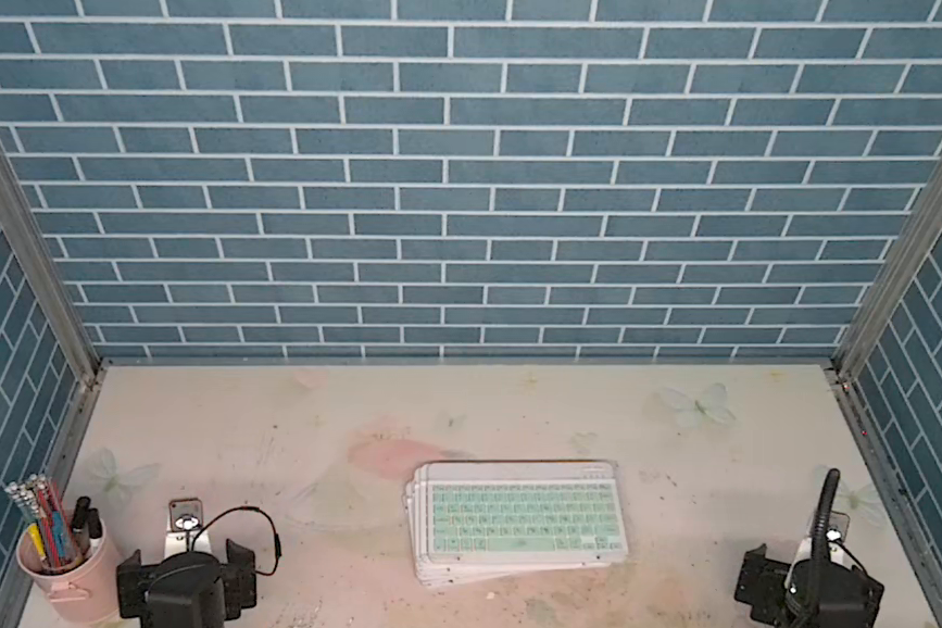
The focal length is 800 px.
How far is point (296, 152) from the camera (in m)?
1.00
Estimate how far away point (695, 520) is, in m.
1.06
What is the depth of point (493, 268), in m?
1.14
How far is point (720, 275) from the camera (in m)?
1.15
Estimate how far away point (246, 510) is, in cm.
80.7
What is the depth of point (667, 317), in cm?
121.6
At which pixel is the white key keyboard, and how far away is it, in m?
(431, 575), 0.986 m
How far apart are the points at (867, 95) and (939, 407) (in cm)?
41.7
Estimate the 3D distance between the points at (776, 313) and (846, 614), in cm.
63.2
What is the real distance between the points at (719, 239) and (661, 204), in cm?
10.8
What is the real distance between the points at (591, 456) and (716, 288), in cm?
31.6
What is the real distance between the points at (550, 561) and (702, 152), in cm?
54.6
